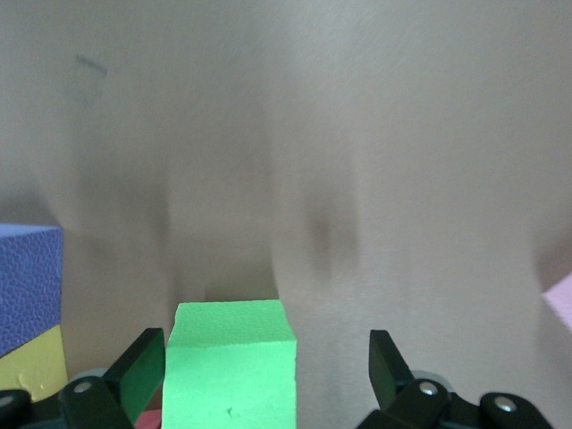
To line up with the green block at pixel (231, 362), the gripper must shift left.
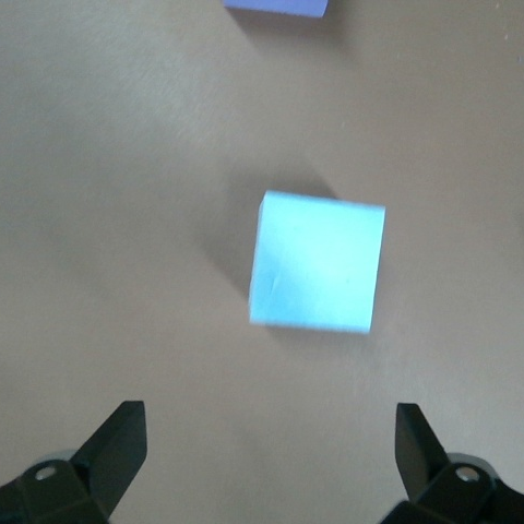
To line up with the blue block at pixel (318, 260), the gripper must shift right.
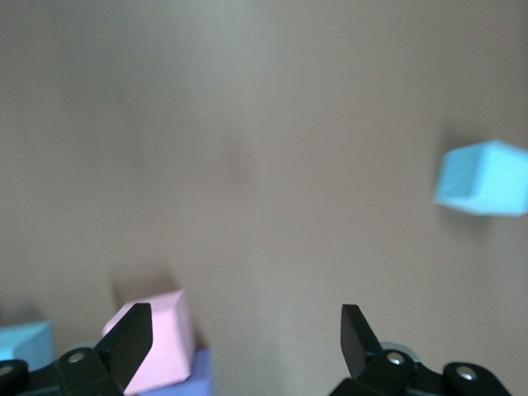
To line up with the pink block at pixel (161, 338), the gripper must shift left.
